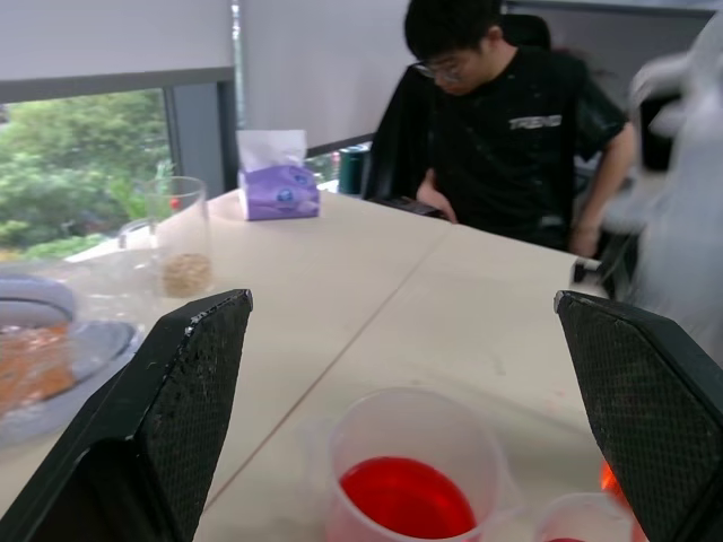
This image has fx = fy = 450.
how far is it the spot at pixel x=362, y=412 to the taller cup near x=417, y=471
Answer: ~5.6 cm.
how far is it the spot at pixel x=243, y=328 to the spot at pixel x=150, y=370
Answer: ~3.4 cm.
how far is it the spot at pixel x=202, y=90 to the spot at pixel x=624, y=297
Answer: ~101.5 cm.
